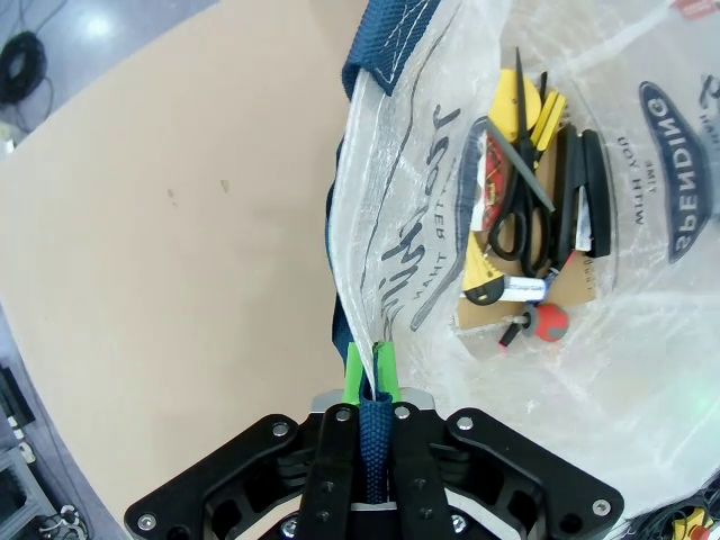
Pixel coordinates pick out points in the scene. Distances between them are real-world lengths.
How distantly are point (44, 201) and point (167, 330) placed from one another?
0.226 metres

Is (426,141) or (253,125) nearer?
(426,141)

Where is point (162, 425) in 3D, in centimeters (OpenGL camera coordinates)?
(-22.3, -17.1, -40.3)

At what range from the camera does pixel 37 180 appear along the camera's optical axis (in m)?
0.372

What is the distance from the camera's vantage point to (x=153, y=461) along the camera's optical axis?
41.2 centimetres

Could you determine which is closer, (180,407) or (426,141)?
(426,141)

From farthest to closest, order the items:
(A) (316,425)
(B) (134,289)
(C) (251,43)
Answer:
(B) (134,289), (C) (251,43), (A) (316,425)

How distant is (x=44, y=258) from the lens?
1.259 feet

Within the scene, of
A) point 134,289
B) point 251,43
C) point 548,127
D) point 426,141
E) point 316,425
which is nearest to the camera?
point 316,425

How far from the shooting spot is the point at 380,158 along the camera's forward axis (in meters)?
0.127

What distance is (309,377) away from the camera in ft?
1.268

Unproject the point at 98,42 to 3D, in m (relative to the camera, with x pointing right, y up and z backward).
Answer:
(-1.030, 0.917, -1.181)

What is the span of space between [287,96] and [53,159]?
0.293 metres

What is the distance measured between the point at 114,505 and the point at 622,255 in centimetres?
68.2

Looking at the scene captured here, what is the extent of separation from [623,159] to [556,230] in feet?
0.309

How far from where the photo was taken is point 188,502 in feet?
0.248

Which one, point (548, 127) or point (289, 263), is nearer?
point (548, 127)

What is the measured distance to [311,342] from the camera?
1.251 ft

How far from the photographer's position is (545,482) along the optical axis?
80 mm

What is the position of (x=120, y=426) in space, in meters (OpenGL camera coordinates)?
(-0.286, -0.182, -0.407)

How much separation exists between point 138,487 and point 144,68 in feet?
1.641

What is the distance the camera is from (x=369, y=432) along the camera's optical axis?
0.355 ft

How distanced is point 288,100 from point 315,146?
0.053m
